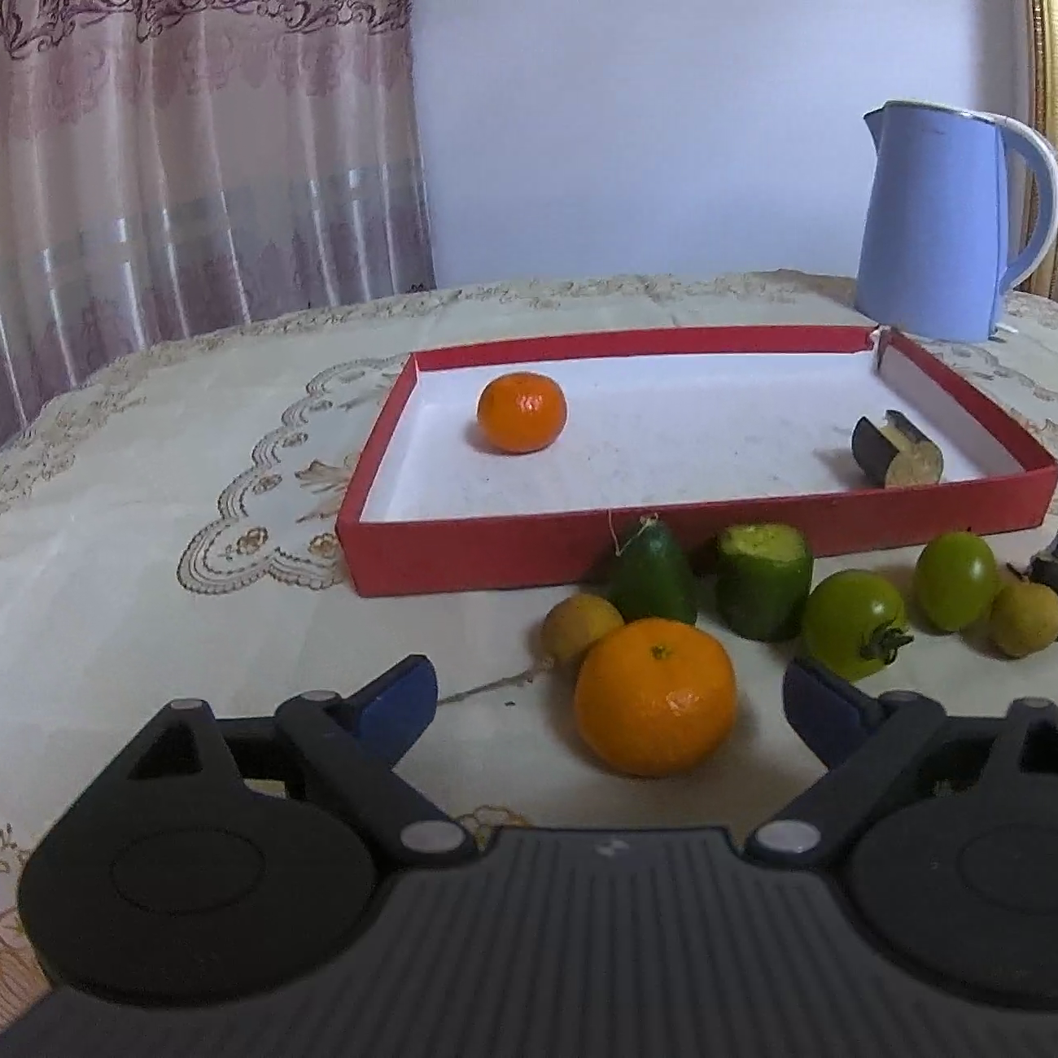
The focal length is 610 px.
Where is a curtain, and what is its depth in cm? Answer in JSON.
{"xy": [182, 163], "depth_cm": 66.5}
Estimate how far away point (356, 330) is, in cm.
52.3
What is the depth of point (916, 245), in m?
0.47
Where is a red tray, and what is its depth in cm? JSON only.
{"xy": [548, 542], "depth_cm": 20.8}
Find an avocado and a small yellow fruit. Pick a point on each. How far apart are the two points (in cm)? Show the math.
Avocado: pixel (652, 570), depth ≈ 19.0 cm
Small yellow fruit: pixel (581, 627), depth ≈ 17.7 cm
Difference in the image plane ≈ 2.7 cm
Depth difference = 19.0 - 17.7 = 1.3 cm
Total distance = sqrt(difference in the image plane^2 + depth difference^2) = sqrt(2.7^2 + 1.3^2) = 3.0 cm
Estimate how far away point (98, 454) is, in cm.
33.9
